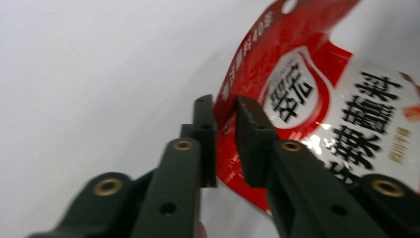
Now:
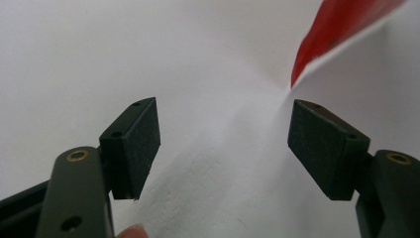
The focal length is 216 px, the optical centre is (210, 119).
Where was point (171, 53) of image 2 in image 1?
[165, 100]
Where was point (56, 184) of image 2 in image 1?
on the gripper
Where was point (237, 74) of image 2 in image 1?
hidden
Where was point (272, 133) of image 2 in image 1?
hidden
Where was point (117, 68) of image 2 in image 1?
[103, 127]
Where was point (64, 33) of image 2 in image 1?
[39, 85]
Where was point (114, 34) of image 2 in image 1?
[97, 81]
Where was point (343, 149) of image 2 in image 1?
on the gripper
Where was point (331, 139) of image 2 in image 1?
on the gripper
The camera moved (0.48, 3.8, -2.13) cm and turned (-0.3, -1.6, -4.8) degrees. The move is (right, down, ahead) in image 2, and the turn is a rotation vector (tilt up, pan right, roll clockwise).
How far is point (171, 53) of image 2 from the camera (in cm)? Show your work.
Match in image 1: (165, 100)
Lens distortion: small
With the camera's turn undone = (165, 100) rotated by (0.3, 1.6, 4.8) degrees = (173, 96)
Shift in y = 96 - 53 = 43 px
Pixels from centre = 96 - 119 = -23 px
Depth = (focal length * move down - pixels from centre * move ahead) / shift = (216 * 3.8 - (-23) * (-2.13)) / 43 = (820.8 - 48.99) / 43 = 771.81 / 43 = 17.9 cm
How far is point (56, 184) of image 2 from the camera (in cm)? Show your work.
Match in image 1: it moves with the camera, so can't triangulate
Depth ≈ 5.5 cm
